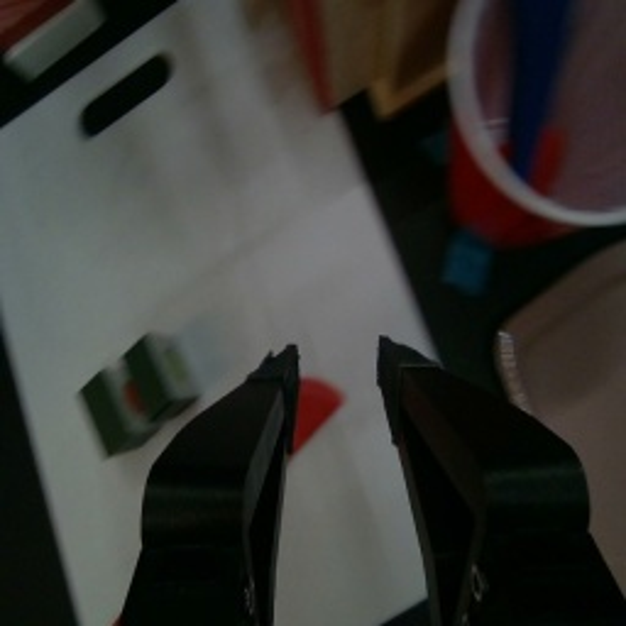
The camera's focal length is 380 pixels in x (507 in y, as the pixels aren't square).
The depth at the spot at pixel (473, 441) is 78 mm.
The spot at pixel (218, 33) appears at a camera distance of 275 mm.
Between the spot at pixel (255, 245) and the spot at pixel (231, 524), the one more in the foreground is the spot at pixel (231, 524).
